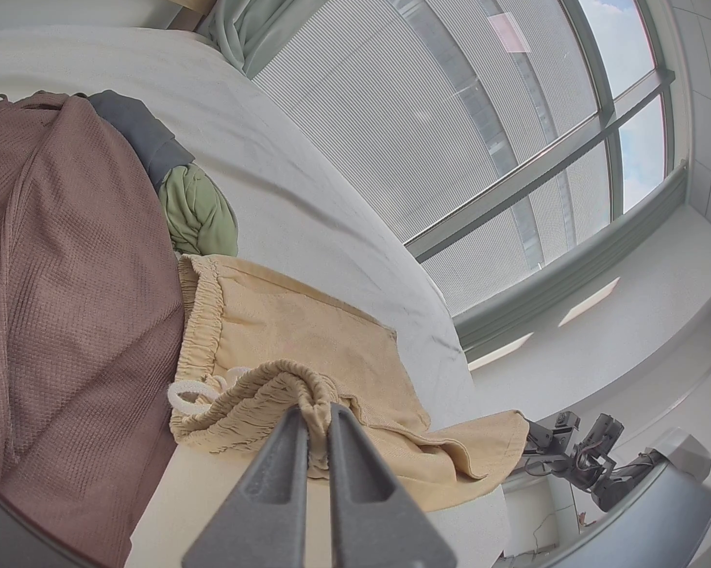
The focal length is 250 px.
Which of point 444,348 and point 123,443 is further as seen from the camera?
point 444,348

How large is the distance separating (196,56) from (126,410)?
0.89 metres

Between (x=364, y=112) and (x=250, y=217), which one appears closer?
(x=250, y=217)

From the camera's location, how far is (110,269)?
12.2 centimetres

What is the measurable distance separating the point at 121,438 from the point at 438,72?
1.48 m

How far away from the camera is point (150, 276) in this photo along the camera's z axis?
0.505ft

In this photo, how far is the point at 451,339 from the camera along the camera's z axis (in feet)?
4.02

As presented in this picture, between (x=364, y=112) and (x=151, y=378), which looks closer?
(x=151, y=378)

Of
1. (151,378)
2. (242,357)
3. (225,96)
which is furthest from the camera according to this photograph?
(225,96)

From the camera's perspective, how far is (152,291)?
0.15 meters

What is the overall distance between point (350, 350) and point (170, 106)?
499mm

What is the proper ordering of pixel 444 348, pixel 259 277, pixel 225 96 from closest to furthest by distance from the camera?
pixel 259 277
pixel 225 96
pixel 444 348

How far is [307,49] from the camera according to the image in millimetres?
811

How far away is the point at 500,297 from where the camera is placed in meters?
1.77

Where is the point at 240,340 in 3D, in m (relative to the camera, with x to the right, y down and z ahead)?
(-0.097, 0.049, 0.197)

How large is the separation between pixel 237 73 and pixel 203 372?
103.9cm

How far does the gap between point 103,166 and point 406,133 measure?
50.95 inches

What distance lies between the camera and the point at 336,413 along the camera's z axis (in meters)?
0.08

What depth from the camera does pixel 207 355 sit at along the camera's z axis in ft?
0.56

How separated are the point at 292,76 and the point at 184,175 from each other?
104.7 centimetres

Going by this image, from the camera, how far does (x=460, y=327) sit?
6.230 feet

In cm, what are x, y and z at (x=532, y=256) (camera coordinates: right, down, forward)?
(128.4, -18.4, 165.7)

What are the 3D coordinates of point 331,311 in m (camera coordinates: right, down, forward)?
(-0.037, 0.044, 0.400)
